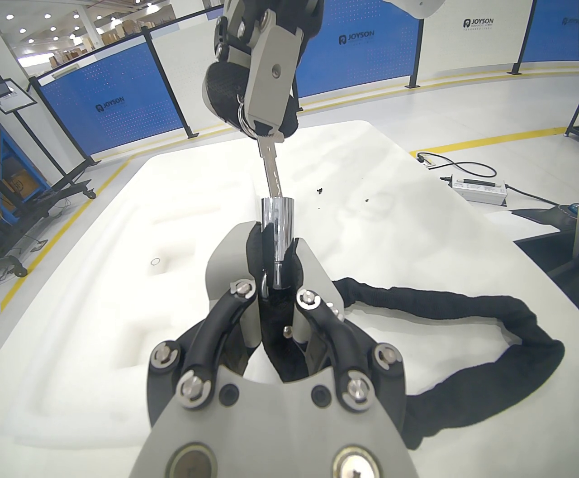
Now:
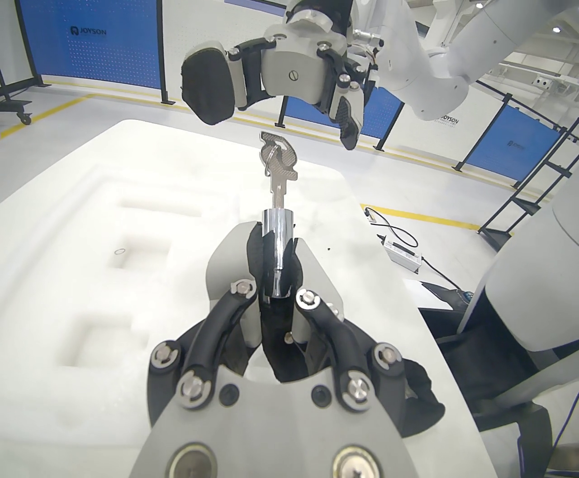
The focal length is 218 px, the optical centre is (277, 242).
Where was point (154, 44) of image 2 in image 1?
[164, 90]
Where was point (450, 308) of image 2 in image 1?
[556, 229]
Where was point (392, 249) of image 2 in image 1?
[465, 187]
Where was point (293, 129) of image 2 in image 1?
[313, 107]
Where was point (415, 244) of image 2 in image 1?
[492, 173]
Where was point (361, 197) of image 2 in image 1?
[409, 144]
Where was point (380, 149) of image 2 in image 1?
[414, 86]
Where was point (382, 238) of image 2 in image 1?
[449, 179]
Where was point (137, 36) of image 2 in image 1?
[148, 90]
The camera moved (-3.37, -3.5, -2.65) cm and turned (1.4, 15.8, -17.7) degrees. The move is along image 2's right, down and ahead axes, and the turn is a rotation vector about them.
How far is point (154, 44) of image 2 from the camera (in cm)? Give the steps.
In image 1: (164, 90)
Lens distortion: too large to triangulate
Depth by eye ≈ 211.4 cm
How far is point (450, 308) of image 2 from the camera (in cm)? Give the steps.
In image 1: (556, 229)
Lens distortion: too large to triangulate
Depth by eye ≈ 64.6 cm
